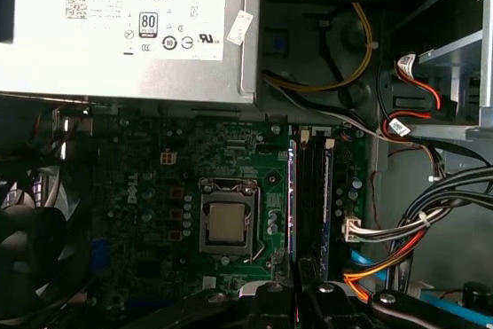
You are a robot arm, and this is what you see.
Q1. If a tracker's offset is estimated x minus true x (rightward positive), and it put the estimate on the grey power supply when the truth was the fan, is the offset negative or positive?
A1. positive

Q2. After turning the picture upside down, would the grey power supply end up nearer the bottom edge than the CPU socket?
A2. yes

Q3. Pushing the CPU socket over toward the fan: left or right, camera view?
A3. left

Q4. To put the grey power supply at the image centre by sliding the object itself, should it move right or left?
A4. right

